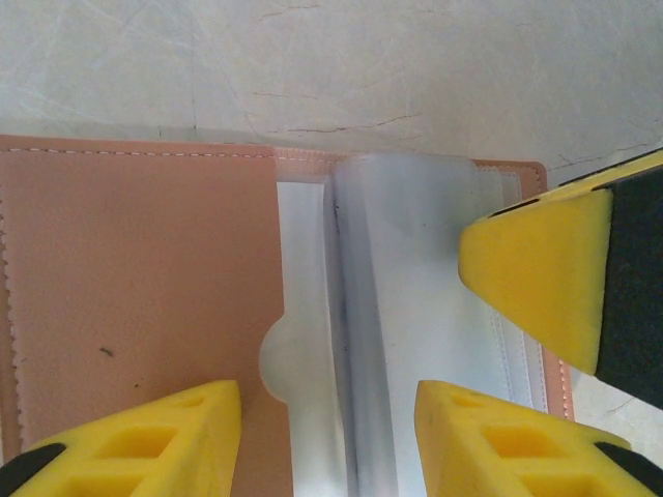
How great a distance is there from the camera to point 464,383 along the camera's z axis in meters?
0.122

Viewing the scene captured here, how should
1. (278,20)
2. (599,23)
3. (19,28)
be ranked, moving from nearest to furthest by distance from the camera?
(19,28) < (278,20) < (599,23)

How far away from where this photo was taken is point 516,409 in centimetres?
7.4

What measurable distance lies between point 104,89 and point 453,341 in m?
0.111

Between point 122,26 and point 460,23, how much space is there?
10.3 centimetres

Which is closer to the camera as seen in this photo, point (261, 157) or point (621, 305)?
point (621, 305)

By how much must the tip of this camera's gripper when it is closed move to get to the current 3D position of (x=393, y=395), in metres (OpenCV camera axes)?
(0.018, 0.005, 0.019)

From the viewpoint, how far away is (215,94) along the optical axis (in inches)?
3.98

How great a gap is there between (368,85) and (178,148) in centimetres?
5.8

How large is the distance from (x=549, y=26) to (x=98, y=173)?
0.162 meters

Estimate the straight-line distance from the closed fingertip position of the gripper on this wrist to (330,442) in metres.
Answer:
0.026

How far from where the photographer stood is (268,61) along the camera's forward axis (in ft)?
0.351

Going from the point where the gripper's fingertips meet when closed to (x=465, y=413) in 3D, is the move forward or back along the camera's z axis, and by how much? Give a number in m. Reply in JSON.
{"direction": "back", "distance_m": 0.020}

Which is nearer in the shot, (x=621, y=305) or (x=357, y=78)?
(x=621, y=305)

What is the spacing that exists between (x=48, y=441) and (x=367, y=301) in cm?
7.2

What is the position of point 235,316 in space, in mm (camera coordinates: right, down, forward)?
(-22, 16, 99)

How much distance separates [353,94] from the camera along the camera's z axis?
0.383ft

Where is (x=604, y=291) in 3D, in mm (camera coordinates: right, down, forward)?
(50, 7, 71)

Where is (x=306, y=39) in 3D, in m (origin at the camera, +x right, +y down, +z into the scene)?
(-0.005, -0.058, 0.111)

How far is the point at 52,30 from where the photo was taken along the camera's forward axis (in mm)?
88

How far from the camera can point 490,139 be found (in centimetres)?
13.7

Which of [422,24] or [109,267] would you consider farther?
[422,24]

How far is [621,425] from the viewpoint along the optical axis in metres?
0.161

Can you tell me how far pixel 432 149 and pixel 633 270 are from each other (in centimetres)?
7.1

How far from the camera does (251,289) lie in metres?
0.101

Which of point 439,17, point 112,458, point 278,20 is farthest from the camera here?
point 439,17

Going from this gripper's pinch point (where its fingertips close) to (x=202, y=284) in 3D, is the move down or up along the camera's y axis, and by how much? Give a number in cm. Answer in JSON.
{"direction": "up", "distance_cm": 2.7}
